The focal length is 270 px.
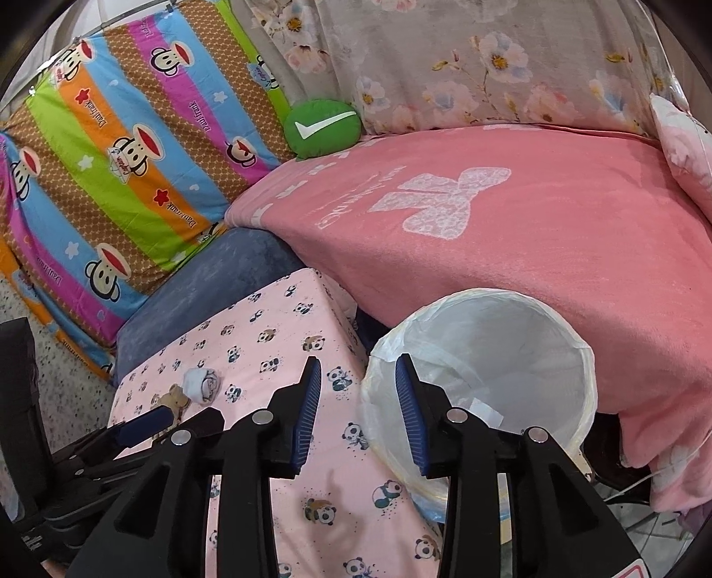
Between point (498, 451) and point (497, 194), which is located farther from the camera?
point (497, 194)

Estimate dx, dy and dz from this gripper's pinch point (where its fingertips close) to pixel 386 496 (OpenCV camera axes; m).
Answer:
(0.025, 0.141, 0.072)

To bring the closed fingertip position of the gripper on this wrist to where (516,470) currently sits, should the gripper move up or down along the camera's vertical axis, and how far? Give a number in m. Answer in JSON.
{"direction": "down", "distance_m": 0.017}

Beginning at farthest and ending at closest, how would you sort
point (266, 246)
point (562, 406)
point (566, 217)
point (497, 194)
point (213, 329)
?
point (266, 246) → point (213, 329) → point (497, 194) → point (566, 217) → point (562, 406)

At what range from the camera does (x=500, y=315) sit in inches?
12.34

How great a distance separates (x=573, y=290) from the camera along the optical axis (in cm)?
23.5

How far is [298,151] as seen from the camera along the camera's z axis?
43.95 inches

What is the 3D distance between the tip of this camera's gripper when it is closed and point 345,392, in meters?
0.188

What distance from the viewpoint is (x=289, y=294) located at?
1.625 feet

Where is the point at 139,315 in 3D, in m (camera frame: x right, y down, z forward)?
(-0.796, 0.060, 0.777)

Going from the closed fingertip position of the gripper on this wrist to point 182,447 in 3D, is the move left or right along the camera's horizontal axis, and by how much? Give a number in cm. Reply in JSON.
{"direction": "left", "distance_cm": 5.4}

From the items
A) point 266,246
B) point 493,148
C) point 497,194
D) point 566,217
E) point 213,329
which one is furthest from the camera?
point 266,246

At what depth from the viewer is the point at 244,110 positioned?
0.890m

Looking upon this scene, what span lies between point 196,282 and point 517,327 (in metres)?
0.869

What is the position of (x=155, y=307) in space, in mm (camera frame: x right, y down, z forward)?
(-703, 28, 775)

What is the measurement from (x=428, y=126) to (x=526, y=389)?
3.171 ft

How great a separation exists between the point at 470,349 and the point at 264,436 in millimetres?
352

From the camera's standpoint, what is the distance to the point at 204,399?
1.143ft

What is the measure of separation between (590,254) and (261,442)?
0.378m

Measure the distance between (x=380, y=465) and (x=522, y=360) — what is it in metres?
0.241

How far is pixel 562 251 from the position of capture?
273 mm

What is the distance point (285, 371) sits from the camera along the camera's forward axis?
36.1 cm

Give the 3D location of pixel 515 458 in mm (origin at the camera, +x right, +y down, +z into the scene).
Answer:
(48, 49, 64)

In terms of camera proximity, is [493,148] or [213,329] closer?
[213,329]

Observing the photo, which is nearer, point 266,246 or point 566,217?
point 566,217

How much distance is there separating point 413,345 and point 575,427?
20.8cm

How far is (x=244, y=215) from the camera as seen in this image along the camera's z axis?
35.00 inches
